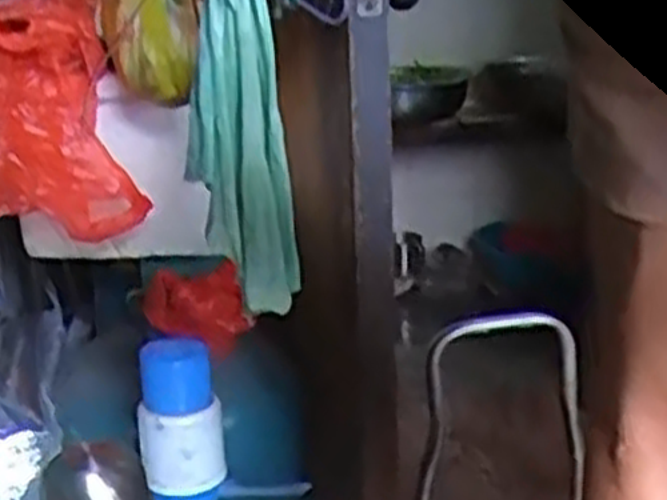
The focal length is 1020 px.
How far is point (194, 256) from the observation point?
3.930 ft

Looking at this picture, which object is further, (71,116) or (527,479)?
(527,479)

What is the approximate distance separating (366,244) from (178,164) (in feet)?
0.744

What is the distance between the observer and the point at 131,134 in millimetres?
1105

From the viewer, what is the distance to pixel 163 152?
1.097 metres

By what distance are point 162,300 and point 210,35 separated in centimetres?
37.8

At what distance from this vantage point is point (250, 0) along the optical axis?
91.0 cm

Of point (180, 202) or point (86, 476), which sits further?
point (180, 202)

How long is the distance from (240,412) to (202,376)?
23.4cm

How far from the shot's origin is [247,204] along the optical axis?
0.930 metres

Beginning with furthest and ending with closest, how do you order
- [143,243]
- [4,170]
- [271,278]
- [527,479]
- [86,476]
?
[527,479], [143,243], [4,170], [271,278], [86,476]

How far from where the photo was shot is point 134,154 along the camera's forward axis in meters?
1.081

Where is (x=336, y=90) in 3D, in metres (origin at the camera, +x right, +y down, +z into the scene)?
(0.003, -0.184, 1.186)

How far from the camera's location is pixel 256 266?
931mm

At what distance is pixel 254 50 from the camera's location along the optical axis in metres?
0.915

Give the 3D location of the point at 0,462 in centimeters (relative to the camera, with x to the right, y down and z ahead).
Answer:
(-40.8, 26.0, 121.8)

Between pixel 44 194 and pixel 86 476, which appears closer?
pixel 86 476

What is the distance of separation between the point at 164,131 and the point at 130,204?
3.47 inches

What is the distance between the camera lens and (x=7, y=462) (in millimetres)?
1225

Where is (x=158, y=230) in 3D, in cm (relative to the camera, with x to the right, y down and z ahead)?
(-19.6, -2.2, 112.9)

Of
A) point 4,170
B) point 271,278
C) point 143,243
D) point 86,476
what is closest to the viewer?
point 86,476

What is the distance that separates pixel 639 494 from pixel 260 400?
860mm

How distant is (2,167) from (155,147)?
0.164 meters
